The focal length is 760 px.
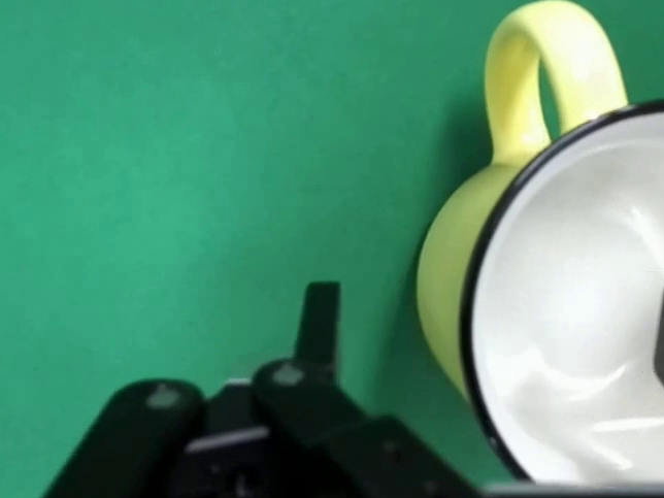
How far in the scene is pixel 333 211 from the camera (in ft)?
0.780

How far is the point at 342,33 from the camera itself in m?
0.234

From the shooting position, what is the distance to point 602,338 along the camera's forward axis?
0.668 ft

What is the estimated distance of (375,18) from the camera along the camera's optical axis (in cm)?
23.4

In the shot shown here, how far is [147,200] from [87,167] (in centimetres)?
2.0

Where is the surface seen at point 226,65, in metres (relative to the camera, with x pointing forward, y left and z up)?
(0.232, 0.032, 0.056)

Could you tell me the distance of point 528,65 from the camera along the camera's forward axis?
0.636ft

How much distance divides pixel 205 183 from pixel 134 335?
0.052 meters

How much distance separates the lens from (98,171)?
0.232 m

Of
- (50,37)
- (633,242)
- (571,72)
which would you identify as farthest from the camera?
(50,37)

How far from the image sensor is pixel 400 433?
0.098m

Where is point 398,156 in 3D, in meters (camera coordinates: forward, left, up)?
(0.238, -0.021, 0.029)

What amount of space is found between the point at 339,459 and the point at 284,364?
3.1 cm

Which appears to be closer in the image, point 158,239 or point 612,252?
point 612,252

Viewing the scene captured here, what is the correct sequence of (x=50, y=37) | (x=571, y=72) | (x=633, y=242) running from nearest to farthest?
(x=571, y=72) → (x=633, y=242) → (x=50, y=37)

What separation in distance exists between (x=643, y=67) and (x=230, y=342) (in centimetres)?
16.0

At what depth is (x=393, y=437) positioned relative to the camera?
0.097 metres

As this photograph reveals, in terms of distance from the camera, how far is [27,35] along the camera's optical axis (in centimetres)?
22.8

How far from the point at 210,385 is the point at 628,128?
0.476 ft

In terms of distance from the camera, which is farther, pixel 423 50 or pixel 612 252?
pixel 423 50

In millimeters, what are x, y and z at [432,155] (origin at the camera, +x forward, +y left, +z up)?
(238, -32, 30)

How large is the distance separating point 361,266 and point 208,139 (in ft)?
0.202
